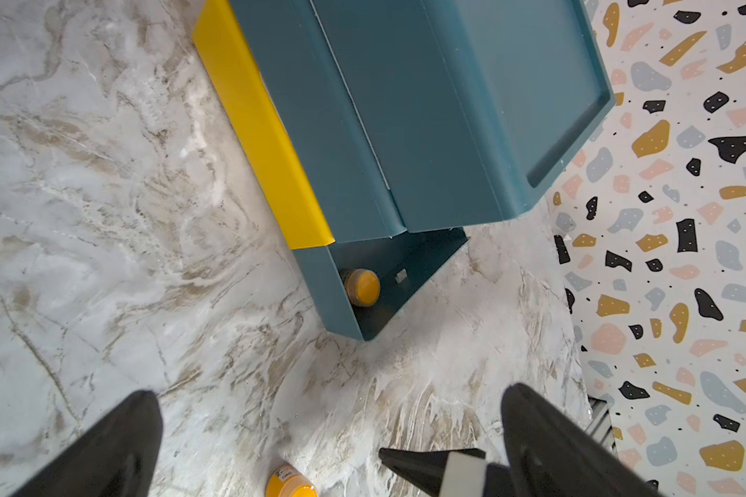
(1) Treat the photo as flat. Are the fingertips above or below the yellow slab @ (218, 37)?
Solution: Below
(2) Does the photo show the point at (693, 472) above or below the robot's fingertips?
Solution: Below
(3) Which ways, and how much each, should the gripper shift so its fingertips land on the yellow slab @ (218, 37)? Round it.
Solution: Left by 3 in, then up by 3 in, then forward by 9 in
